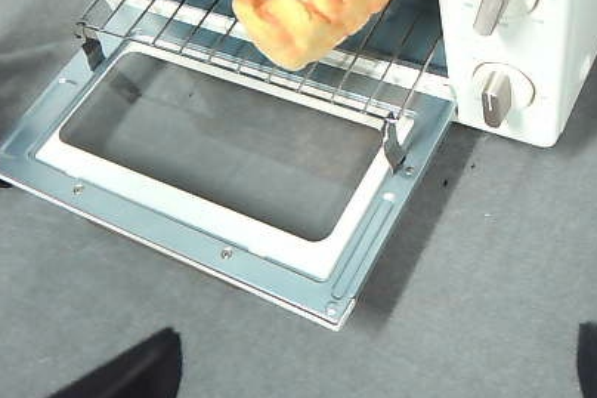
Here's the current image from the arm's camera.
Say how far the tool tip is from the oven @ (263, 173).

36.2 centimetres.

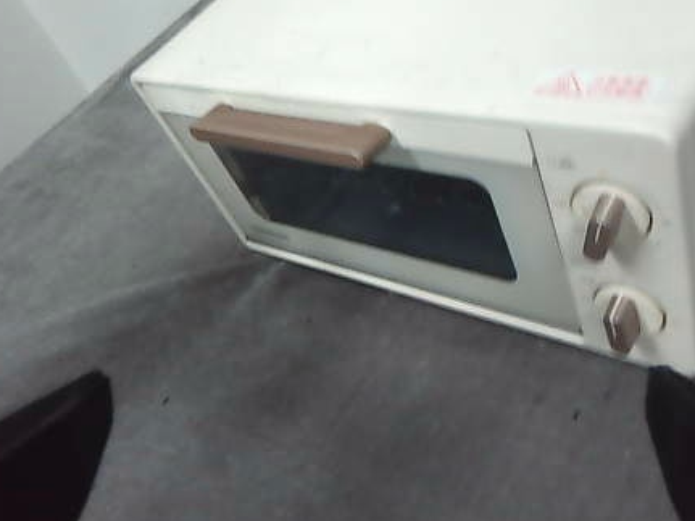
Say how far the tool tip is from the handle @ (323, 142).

26.8 centimetres.

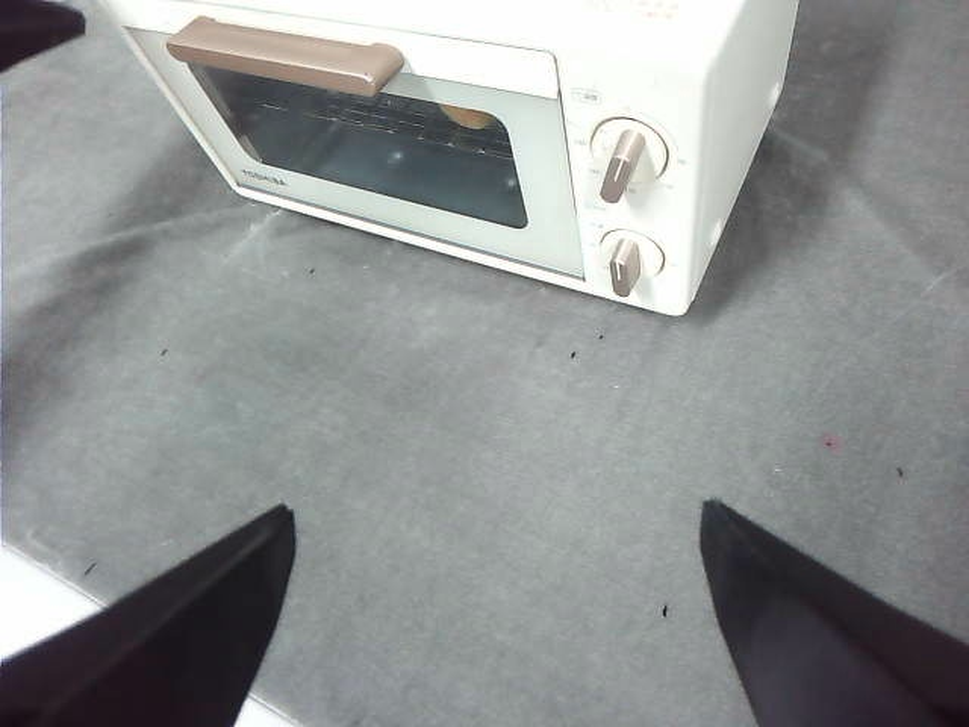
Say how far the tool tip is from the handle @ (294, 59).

29.3 centimetres.

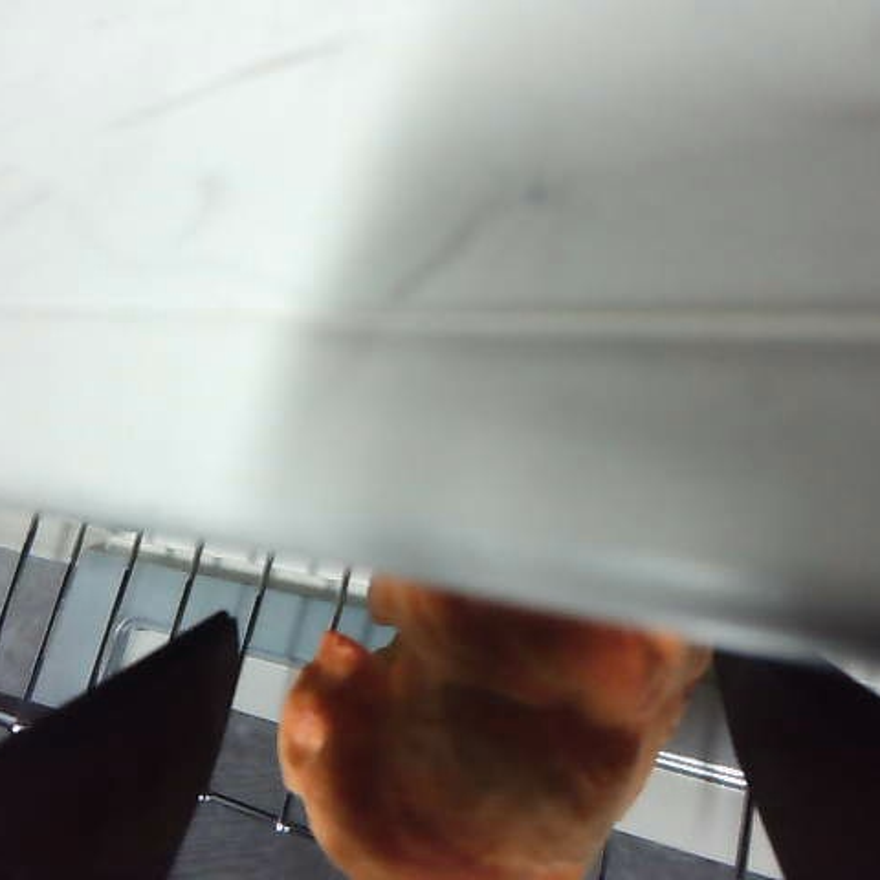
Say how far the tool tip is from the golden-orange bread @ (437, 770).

2.1 centimetres.

